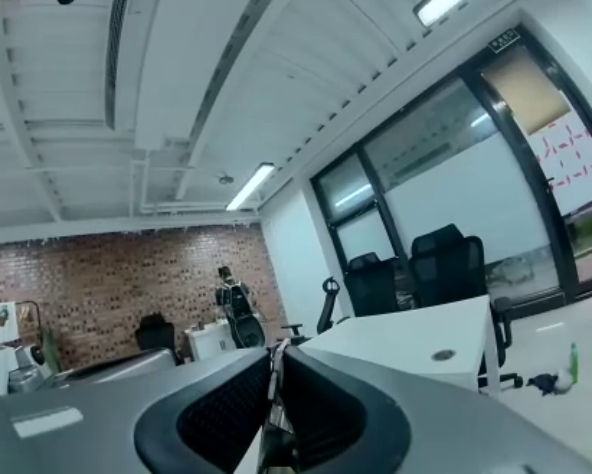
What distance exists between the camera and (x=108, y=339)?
6.859ft

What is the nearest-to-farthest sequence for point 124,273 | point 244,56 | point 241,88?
1. point 244,56
2. point 241,88
3. point 124,273

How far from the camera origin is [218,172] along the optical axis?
2.77 m

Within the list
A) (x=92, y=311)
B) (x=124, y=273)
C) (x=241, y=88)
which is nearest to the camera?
(x=241, y=88)

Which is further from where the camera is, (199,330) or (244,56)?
(199,330)

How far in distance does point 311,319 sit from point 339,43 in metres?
3.62

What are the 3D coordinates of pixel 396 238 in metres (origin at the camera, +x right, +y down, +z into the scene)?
(1.259, 0.014, 2.613)

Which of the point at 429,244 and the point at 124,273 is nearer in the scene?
the point at 429,244

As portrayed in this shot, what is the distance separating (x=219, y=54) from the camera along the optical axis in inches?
45.58

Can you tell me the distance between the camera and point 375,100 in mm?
2218

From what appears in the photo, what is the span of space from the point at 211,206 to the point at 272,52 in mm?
2434

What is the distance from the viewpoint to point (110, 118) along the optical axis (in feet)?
4.18

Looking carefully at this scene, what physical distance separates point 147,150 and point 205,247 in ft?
6.68

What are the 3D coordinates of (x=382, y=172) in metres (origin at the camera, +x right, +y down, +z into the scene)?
(1.134, -0.844, 2.716)

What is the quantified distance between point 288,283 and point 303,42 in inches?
133.87

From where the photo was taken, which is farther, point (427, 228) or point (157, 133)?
point (427, 228)

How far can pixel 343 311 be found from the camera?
2971 mm

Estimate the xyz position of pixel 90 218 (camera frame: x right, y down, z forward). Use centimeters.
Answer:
(-316.5, -31.3, 251.5)

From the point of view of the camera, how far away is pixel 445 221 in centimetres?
220.3

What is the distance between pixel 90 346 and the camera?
1.90 m

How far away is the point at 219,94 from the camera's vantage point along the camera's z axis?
1591 mm

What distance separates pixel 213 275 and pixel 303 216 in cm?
174.6

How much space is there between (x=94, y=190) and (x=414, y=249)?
12.209 feet
